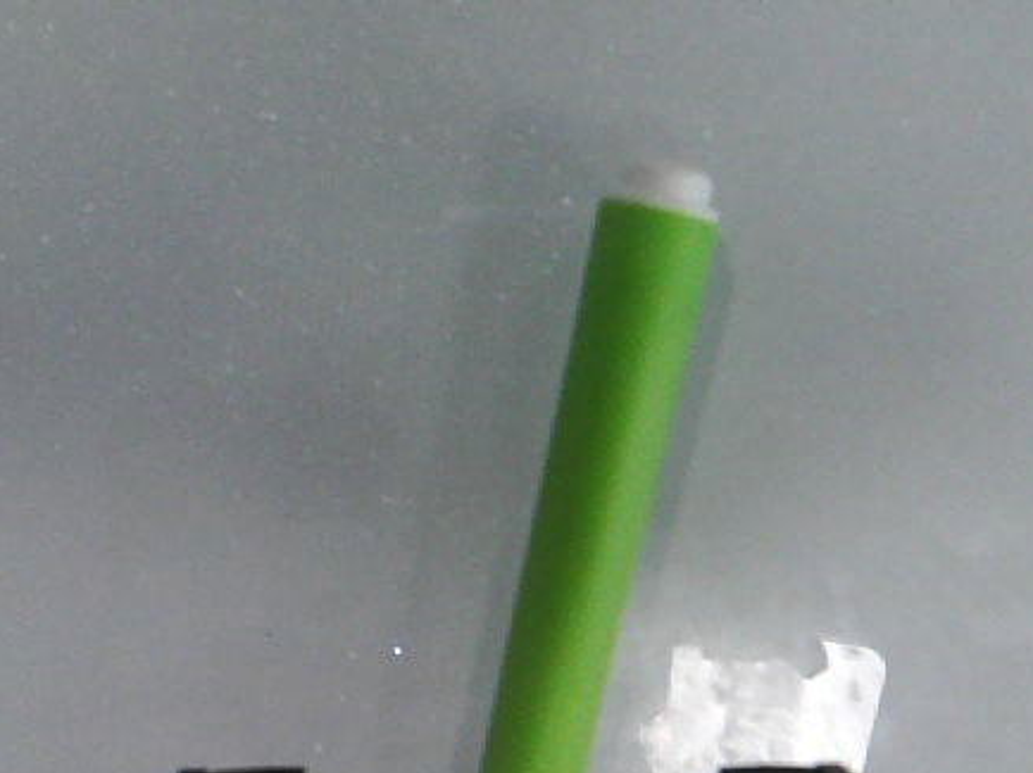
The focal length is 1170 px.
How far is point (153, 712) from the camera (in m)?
0.178
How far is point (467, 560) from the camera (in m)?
0.169
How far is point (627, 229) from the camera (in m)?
0.145
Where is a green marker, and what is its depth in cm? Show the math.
Position in the image: (653, 231)
Opposite edges: (525, 572), (627, 594)
Size in pixels = sqrt((627 - 525)**2 + (594 - 572)**2) = 104 px
True size ~ 1.4 cm
Distance = focal length * true size / size in pixels = 1170 * 1.4 / 104 = 15.8 cm
